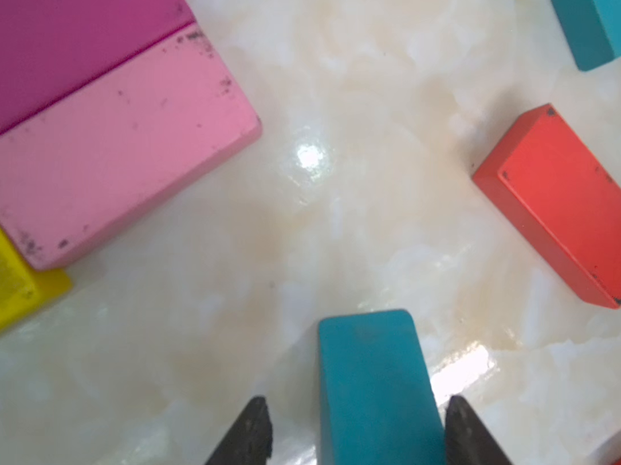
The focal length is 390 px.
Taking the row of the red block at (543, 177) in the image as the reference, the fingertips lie below it.
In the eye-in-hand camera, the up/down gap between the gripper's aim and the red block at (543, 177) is 4 centimetres up.
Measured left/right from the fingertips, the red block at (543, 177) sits 6 centimetres right.
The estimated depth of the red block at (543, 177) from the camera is 12 centimetres.
